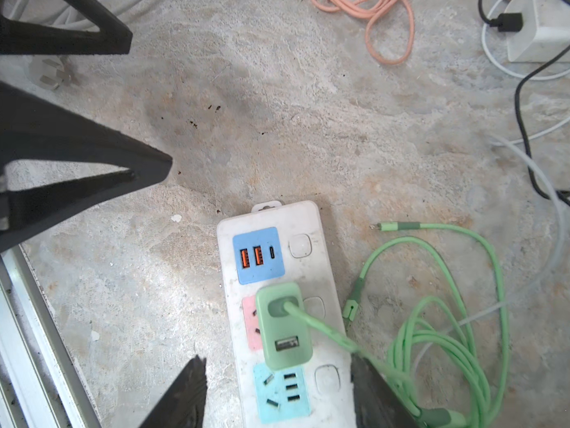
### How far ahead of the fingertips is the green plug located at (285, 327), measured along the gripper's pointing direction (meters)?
about 0.045 m

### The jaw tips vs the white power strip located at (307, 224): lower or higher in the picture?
lower

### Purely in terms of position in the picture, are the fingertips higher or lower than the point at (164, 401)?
higher

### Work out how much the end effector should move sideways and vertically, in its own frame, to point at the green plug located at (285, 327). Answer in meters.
right: 0.005 m / down: 0.027 m

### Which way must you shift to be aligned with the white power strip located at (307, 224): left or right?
right

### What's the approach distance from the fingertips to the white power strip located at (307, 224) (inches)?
about 4.6 in

